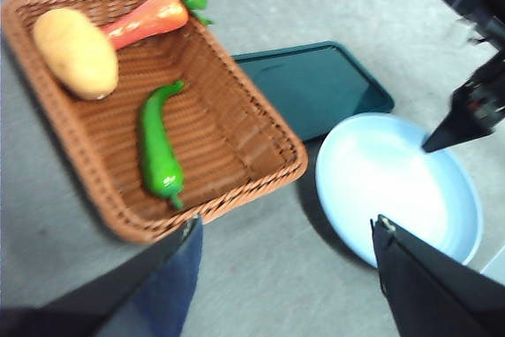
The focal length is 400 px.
> To remove the potato from the shot by discarding one half, left or right, which half goes?
left
> In a 180-degree rotated copy of this photo, is the gripper to the left of the potato?
yes
> Which direction of camera yaw, right or left, would take the green pepper at <157, 149> farther from the middle of the image?
right
> Seen from the camera, to align the gripper with the green pepper at <157, 149>, should I move the green pepper at <157, 149> left or right?
right
